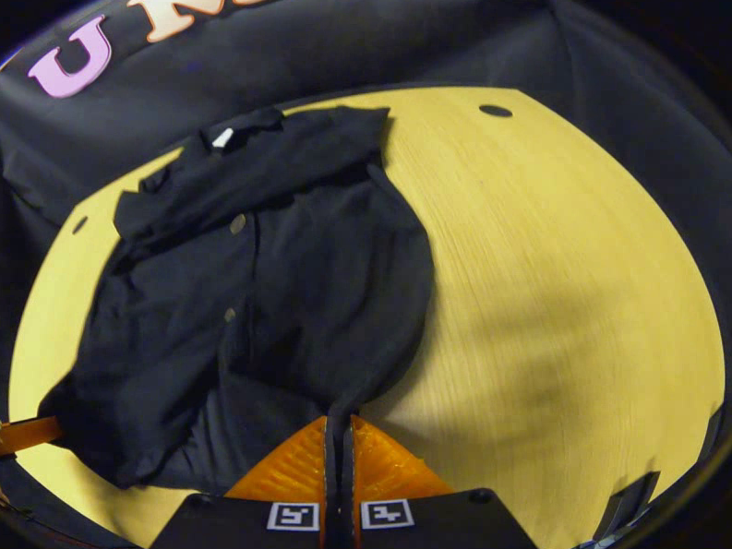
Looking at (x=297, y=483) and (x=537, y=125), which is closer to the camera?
(x=297, y=483)

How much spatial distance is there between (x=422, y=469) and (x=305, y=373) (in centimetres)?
12.0

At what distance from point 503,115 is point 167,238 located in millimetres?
523

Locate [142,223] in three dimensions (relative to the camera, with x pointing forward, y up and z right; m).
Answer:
(0.284, 0.080, -0.255)

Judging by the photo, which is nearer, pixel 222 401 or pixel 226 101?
pixel 222 401

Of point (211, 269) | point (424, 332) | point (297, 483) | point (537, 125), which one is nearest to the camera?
point (297, 483)

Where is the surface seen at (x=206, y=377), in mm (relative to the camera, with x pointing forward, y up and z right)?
(192, -85, -118)

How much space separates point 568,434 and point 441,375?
110 millimetres

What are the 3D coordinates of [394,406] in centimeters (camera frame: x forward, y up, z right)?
(17.7, -9.4, 2.1)

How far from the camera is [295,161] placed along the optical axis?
1.077 ft

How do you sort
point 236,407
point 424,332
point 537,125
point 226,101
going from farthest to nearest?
point 226,101, point 537,125, point 424,332, point 236,407

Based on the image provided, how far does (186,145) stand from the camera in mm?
447

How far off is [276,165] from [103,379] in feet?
1.053

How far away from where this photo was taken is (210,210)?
294 millimetres

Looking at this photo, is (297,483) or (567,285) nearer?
(297,483)

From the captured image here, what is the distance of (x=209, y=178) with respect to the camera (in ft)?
1.020

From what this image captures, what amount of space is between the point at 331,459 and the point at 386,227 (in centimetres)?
21.1

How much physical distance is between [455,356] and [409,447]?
0.246 feet

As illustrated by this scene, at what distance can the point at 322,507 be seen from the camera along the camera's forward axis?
0.203ft

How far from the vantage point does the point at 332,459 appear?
96mm

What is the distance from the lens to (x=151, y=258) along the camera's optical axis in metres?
0.293

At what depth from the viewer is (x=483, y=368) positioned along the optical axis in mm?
185

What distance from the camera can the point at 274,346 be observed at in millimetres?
199
